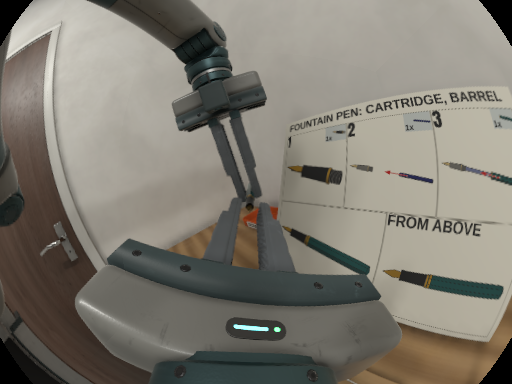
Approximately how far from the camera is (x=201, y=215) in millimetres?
684

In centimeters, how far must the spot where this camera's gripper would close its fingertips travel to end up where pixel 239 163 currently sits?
53.6

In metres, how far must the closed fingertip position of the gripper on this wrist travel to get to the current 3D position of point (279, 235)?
0.079

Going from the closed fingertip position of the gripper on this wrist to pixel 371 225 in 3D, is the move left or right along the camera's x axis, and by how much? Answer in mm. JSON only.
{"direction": "right", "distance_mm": 159}

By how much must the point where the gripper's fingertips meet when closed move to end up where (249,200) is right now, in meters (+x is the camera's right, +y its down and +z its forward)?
(-0.001, -0.010, 0.019)

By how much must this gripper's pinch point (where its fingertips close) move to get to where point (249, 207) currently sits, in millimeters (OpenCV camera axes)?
(0, -2, 4)

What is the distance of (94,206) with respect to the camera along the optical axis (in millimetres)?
441

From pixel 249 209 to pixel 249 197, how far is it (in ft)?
0.114

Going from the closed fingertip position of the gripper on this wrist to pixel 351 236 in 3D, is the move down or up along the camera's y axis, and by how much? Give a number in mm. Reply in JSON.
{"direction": "down", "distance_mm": 42}

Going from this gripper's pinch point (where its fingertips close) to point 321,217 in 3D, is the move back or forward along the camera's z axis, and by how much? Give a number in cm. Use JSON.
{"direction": "forward", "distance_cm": 5.9}

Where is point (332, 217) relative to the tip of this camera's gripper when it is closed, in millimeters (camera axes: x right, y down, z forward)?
(123, 18, 42)

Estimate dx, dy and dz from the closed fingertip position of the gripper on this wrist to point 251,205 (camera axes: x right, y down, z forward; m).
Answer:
(0.002, -0.004, 0.009)

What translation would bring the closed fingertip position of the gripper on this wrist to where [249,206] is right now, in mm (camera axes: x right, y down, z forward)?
(0, -3, 7)

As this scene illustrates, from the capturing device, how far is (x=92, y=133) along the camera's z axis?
418mm

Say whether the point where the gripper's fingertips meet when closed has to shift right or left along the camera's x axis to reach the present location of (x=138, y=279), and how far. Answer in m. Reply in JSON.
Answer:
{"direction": "left", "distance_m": 0.035}

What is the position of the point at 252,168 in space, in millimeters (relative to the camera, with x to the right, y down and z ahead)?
(-5, -33, 248)

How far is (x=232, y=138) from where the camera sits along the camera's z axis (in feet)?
2.241

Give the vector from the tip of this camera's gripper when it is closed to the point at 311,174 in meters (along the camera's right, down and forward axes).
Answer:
(0.103, -0.050, 0.085)
